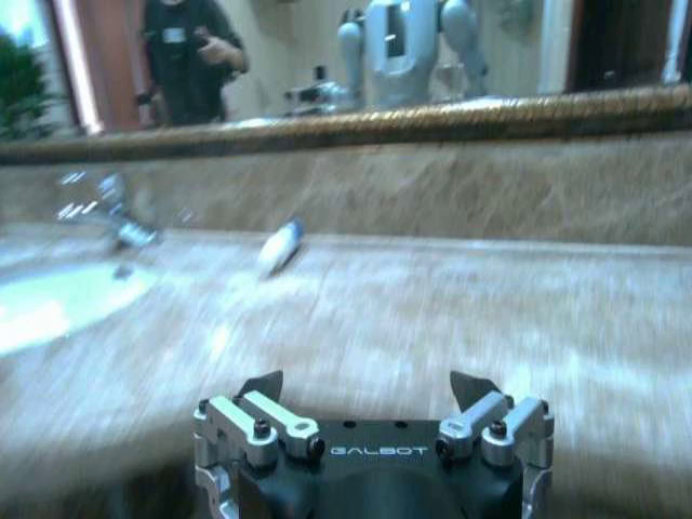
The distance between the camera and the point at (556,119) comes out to 52 centimeters.
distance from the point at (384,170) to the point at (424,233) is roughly 11 centimeters
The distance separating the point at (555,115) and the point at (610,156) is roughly 9 centimeters.
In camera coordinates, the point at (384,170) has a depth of 62 centimeters.
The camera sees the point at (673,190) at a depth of 50 centimeters.
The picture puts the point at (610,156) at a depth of 51 centimeters.
